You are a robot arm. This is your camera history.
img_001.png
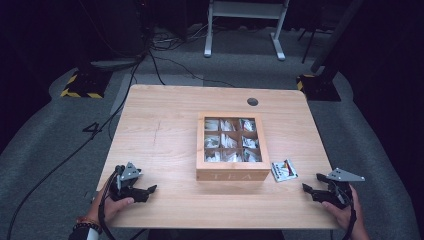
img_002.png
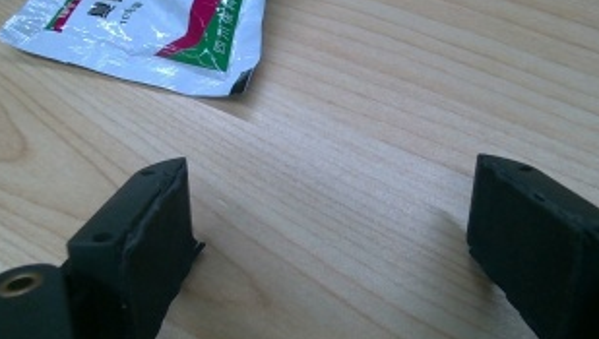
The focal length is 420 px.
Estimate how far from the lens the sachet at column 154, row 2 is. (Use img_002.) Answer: 13.5 cm
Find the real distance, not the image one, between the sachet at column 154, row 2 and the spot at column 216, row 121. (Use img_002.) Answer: 4.9 cm
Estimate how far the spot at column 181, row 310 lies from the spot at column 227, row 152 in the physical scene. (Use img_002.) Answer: 4.3 cm
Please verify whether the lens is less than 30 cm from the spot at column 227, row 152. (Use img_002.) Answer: yes
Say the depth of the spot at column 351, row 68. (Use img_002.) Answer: 13.1 cm
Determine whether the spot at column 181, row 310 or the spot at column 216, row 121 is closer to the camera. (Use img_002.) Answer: the spot at column 181, row 310
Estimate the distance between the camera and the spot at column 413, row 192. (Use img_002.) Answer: 11.1 cm
